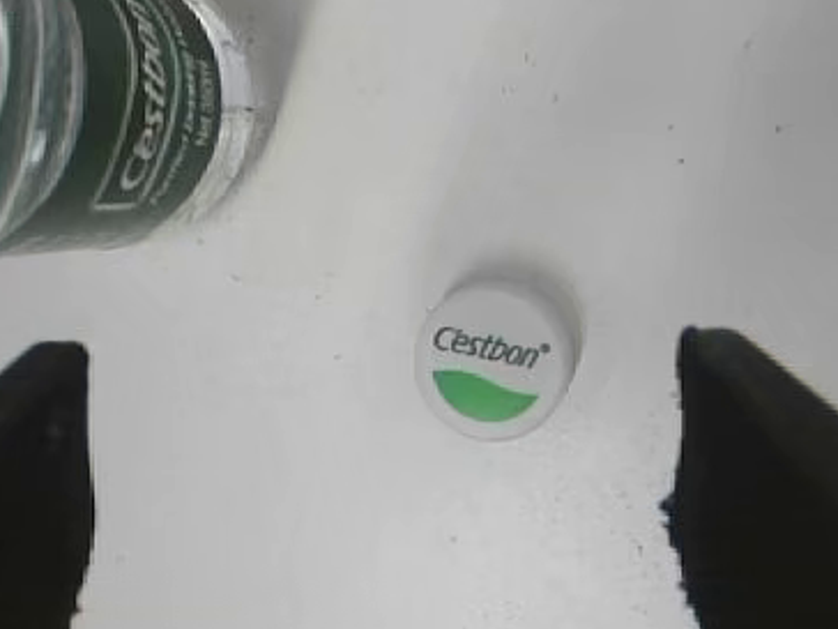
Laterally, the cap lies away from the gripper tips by 2.6 cm to the right.
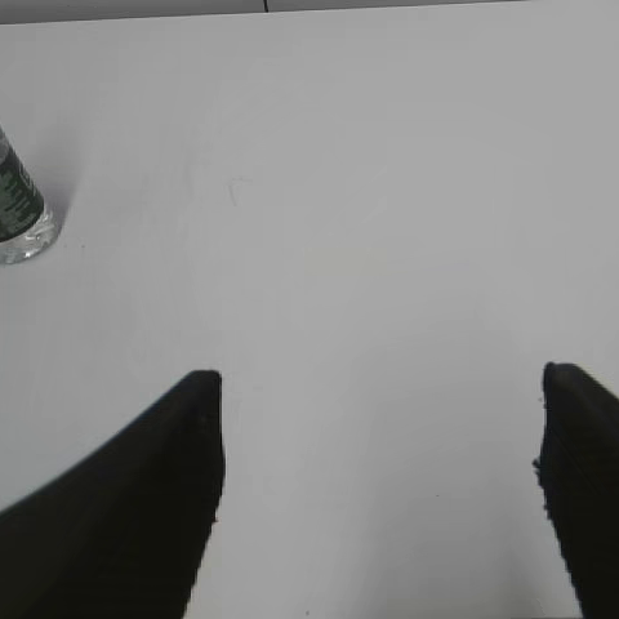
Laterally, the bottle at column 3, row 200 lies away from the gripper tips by 23.3 cm to the left.
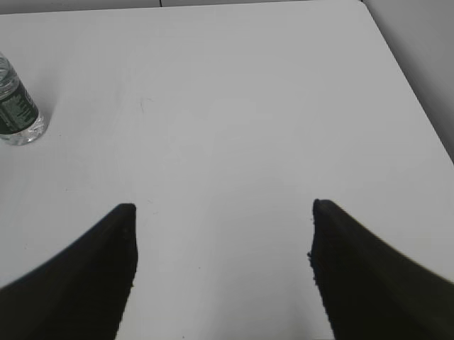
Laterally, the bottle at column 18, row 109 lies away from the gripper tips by 23.2 cm to the left.
